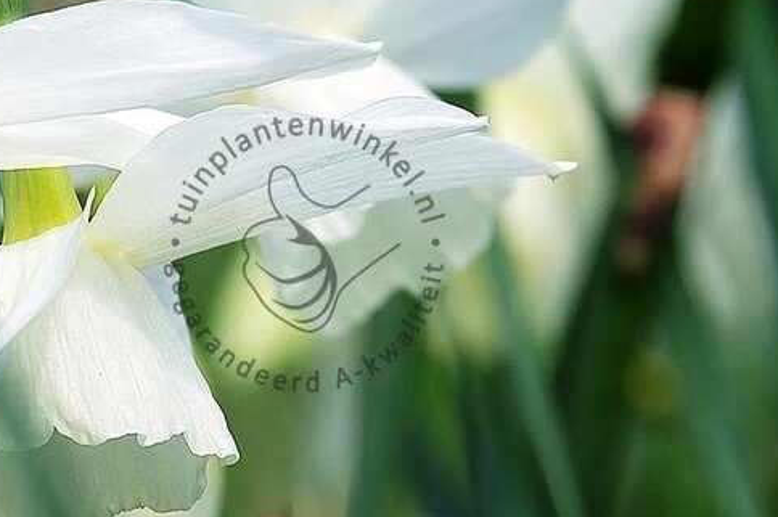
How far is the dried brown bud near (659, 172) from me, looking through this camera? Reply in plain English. Approximately 21.5 cm.
